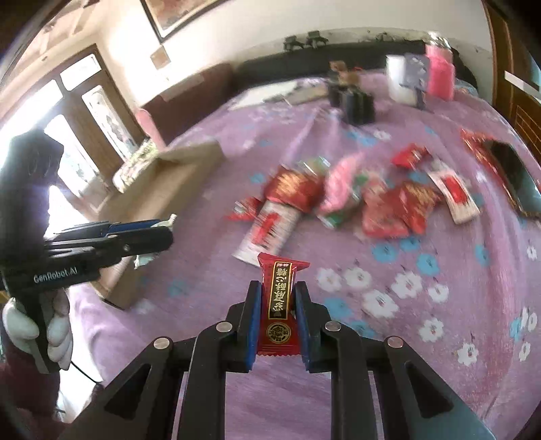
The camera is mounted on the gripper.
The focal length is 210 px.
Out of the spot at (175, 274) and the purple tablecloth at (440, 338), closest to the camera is the purple tablecloth at (440, 338).
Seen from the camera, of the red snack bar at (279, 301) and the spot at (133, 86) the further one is the spot at (133, 86).
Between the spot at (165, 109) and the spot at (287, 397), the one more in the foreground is the spot at (287, 397).
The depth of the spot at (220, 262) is 20.6cm.
